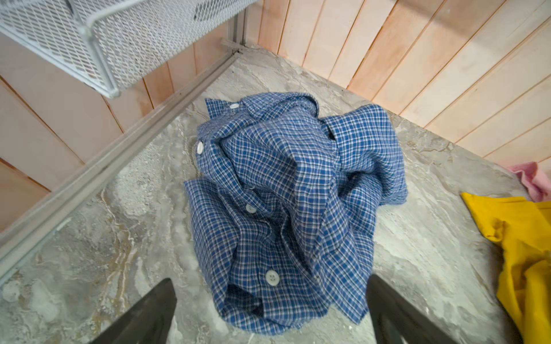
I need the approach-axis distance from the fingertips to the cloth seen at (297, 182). Approximately 6.6 cm
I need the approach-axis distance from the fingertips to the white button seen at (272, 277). Approximately 5.6 cm
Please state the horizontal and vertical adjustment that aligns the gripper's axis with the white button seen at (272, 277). Right: 0.4 cm and down: 6.6 cm
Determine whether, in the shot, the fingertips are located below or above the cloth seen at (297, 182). Below
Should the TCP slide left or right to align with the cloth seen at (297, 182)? Right
